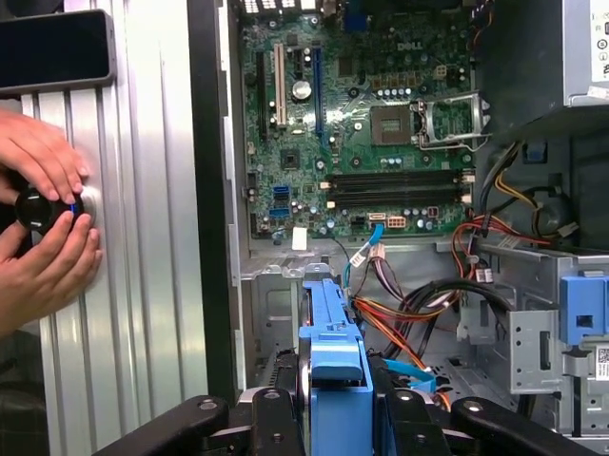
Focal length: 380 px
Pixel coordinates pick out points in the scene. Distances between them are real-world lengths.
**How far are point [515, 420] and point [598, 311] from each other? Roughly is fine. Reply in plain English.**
From point [515, 420] to point [598, 311] it is 211 millimetres.

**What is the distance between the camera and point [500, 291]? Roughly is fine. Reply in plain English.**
Seen from the camera, point [500, 291] lies at a depth of 341 millimetres.

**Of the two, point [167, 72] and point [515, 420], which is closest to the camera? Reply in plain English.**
Of point [167, 72] and point [515, 420], the one in front from the camera's view is point [515, 420].

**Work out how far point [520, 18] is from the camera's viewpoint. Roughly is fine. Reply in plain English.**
The distance from the camera to point [520, 18] comes out to 308 millimetres.

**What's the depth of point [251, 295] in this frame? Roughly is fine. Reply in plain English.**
The estimated depth of point [251, 295] from the camera is 436 millimetres.

